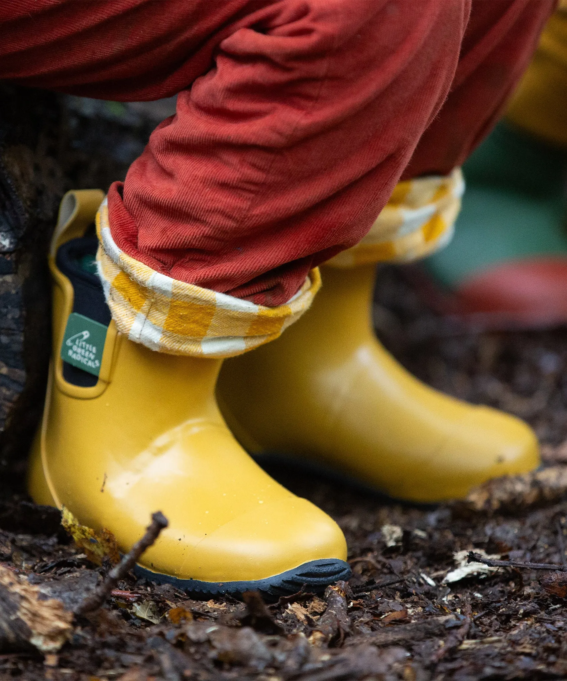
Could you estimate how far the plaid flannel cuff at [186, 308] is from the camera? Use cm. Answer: 51 cm
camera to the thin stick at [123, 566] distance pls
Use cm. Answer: 47 cm
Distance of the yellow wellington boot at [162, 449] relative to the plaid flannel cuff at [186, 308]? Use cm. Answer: 10 cm
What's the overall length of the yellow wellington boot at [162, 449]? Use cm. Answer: 21 cm
